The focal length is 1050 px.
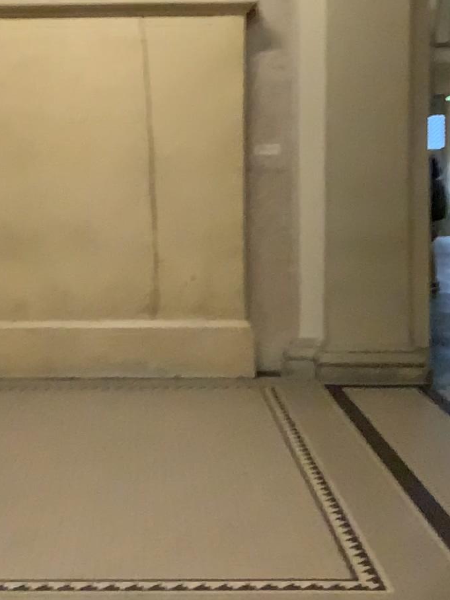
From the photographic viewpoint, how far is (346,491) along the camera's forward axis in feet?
15.8

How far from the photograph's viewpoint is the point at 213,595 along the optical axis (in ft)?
12.2

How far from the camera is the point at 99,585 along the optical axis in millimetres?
3809

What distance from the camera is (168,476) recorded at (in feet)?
16.6
